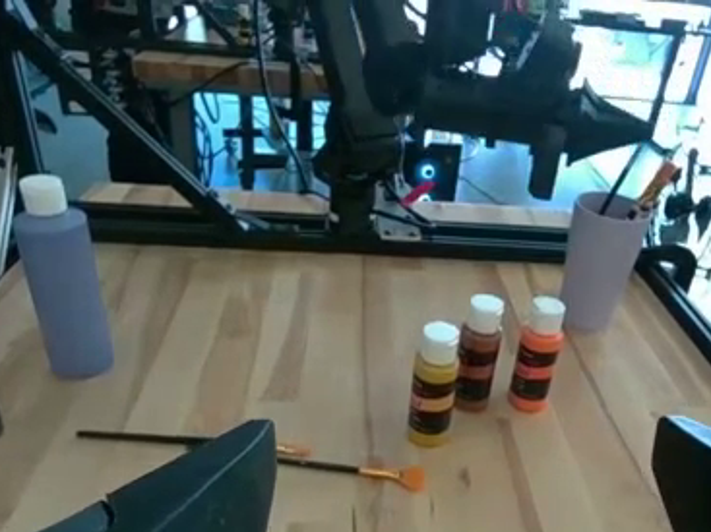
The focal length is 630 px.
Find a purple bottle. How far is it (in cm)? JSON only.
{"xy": [51, 225], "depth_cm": 45.4}
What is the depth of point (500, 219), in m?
0.869
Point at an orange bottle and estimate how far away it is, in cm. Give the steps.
Position in the image: (543, 331)
Edge pixels: (524, 411), (552, 298)
Size in the image = √((552 - 524)² + (411 - 298)²) = 116 px
True size ≈ 10.2 cm
Depth = focal length × true size / size in the image = 630 × 10.2 / 116 = 55.4 cm
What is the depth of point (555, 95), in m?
0.540
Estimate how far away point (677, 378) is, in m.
0.610
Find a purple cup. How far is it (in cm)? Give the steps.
Position in the image: (607, 235)
Edge pixels: (588, 331), (614, 198)
Size in the image = √((614 - 588)² + (331 - 198)²) = 136 px
True size ≈ 13.8 cm
Depth = focal length × true size / size in the image = 630 × 13.8 / 136 = 63.9 cm
